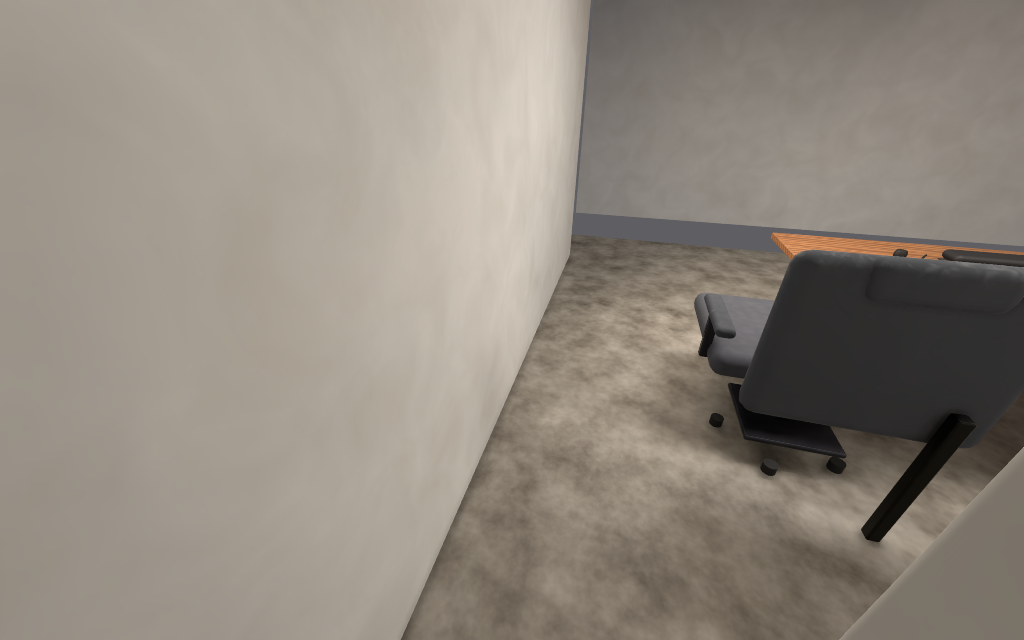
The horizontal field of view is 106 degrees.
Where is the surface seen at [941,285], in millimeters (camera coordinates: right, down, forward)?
(1323, -106, 1190)

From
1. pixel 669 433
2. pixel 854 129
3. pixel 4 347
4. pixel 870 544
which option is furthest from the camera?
pixel 854 129

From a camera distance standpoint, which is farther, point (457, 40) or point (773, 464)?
point (773, 464)

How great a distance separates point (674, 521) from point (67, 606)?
1917 mm

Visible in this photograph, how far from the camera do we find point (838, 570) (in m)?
1.586

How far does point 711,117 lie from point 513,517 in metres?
5.778

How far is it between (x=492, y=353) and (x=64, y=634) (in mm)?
1630

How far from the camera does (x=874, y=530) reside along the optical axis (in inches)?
65.18

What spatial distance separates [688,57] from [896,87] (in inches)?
96.11

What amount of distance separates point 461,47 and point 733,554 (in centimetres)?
218.3

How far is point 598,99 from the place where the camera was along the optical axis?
5.556 metres

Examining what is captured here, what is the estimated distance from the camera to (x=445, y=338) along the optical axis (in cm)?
138.5

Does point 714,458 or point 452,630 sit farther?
point 714,458

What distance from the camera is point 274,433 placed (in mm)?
695

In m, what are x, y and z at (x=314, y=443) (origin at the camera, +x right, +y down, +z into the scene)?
(-0.410, 0.256, 0.801)

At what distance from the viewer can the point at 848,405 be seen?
1.482 metres

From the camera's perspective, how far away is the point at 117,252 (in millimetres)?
440

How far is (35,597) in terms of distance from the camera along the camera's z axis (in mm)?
414

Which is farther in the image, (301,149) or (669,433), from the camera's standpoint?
(669,433)

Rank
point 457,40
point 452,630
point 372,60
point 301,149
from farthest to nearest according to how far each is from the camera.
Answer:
point 452,630 → point 457,40 → point 372,60 → point 301,149

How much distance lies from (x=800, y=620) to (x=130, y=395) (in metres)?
2.083

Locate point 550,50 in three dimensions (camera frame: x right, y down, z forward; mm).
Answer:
(229, -1601, 2294)

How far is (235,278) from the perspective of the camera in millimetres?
582
